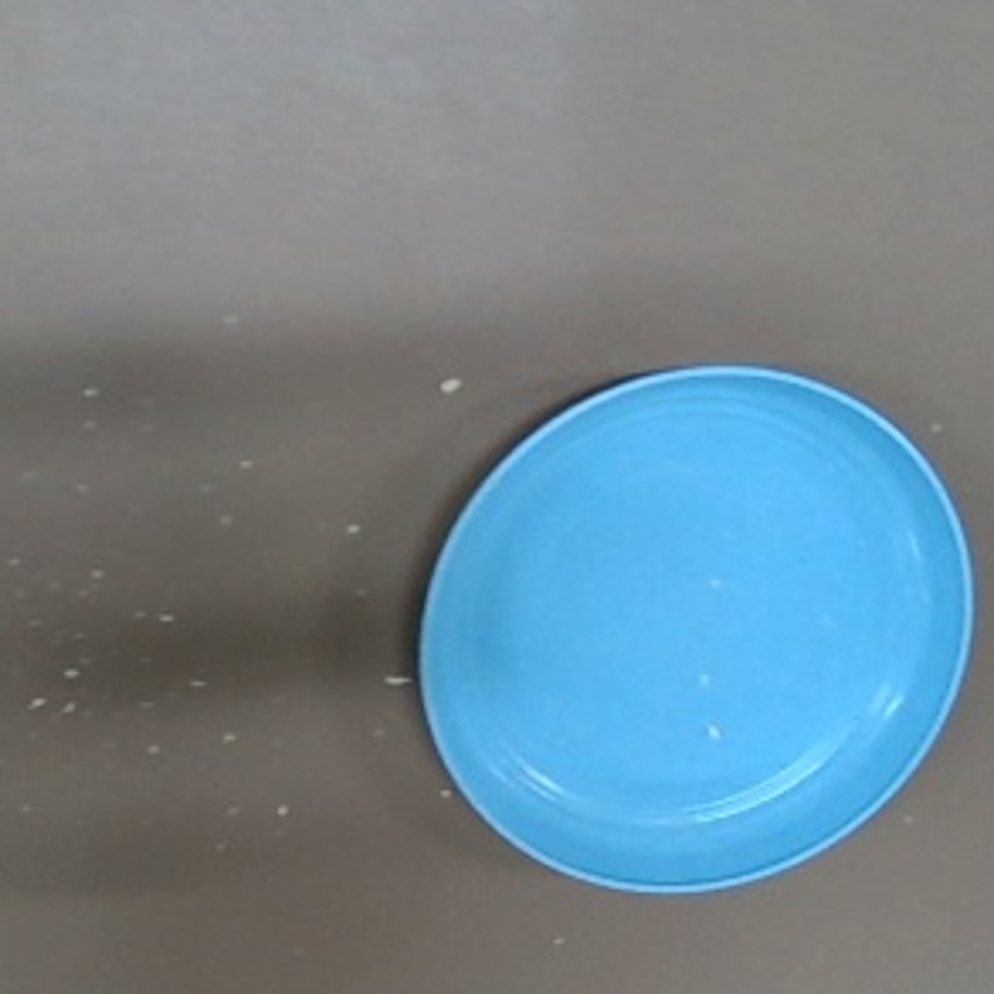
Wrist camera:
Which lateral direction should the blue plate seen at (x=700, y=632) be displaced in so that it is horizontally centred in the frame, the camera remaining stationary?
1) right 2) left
2
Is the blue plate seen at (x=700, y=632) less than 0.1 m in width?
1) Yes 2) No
2
